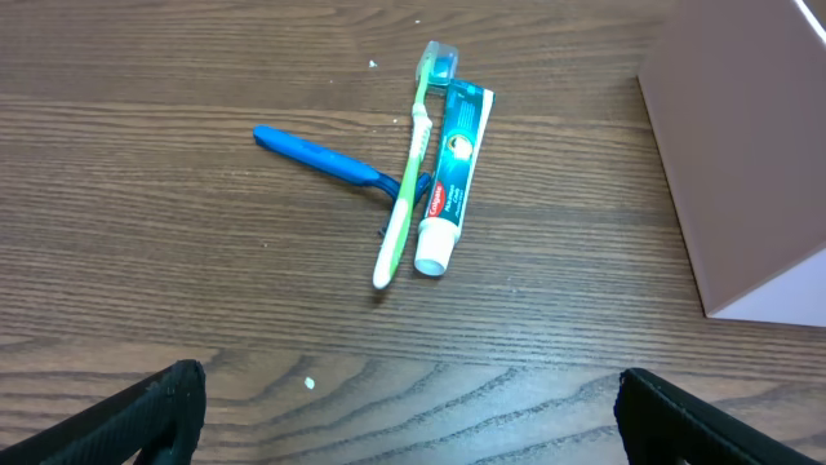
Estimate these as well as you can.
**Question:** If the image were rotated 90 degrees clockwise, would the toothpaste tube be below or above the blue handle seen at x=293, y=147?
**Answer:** Below

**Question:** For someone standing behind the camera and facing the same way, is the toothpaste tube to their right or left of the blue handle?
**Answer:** Right

